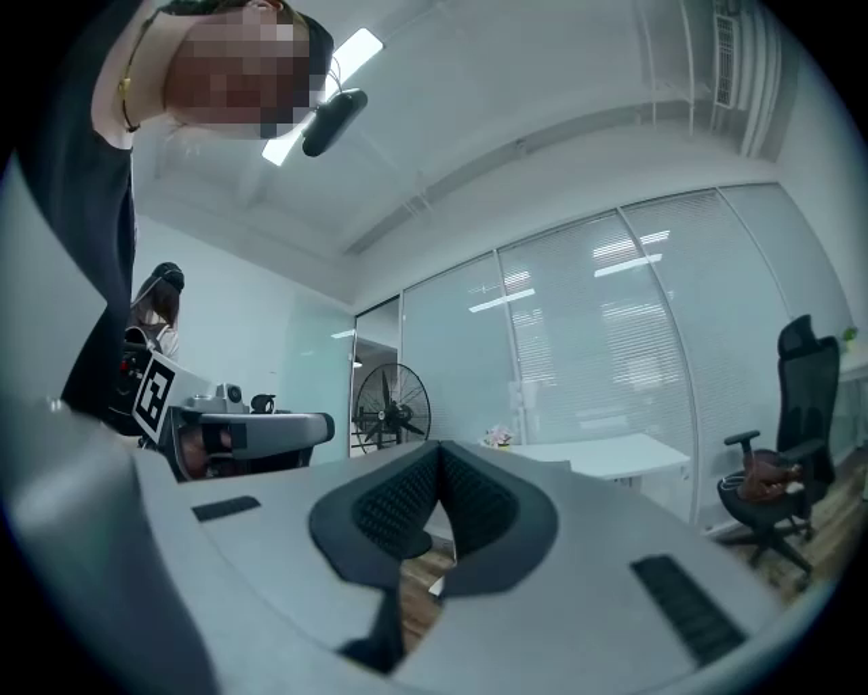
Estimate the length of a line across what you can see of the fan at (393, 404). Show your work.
Physical size ≈ 63.4 cm
Opposite edges: (354, 413), (426, 397)
Size in pixels = √((426 − 354)² + (413 − 397)²) = 74 px
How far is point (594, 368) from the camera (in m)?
1.073
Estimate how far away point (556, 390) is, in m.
1.183
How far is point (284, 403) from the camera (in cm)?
177.1
